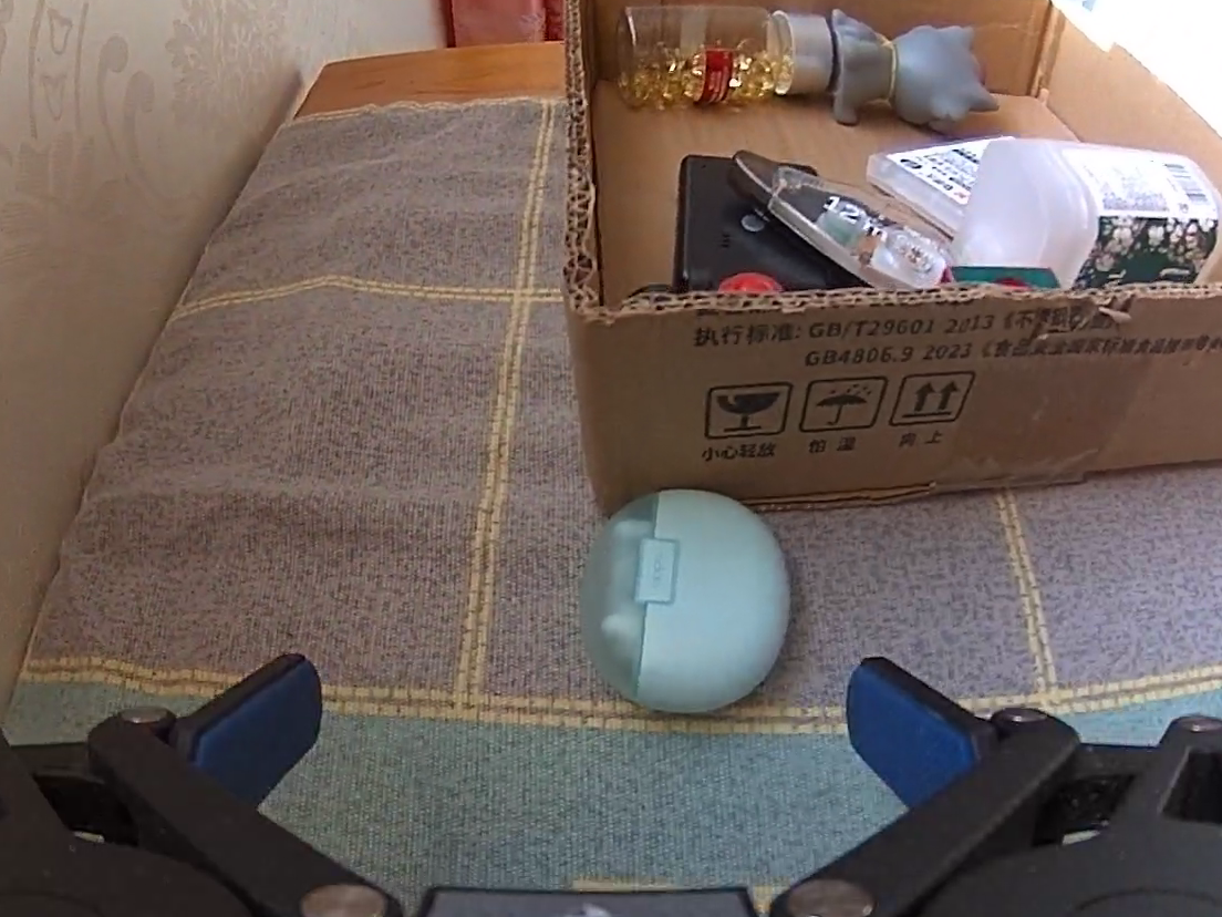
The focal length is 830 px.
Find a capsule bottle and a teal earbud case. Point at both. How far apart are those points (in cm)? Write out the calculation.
Capsule bottle: pixel (707, 58), depth ≈ 31.3 cm
Teal earbud case: pixel (685, 600), depth ≈ 18.9 cm
Offset in the image plane ≈ 20.4 cm
Depth offset = 31.3 - 18.9 = 12.4 cm
Distance = √(offset in the image plane² + depth offset²) = √(20.4² + 12.4²) = 23.9 cm
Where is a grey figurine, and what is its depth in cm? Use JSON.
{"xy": [918, 69], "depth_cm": 30.5}
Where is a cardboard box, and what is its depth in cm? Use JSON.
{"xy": [962, 379], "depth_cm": 18.6}
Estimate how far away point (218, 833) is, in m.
0.07
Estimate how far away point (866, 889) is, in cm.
6.2
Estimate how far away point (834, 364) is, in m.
0.18
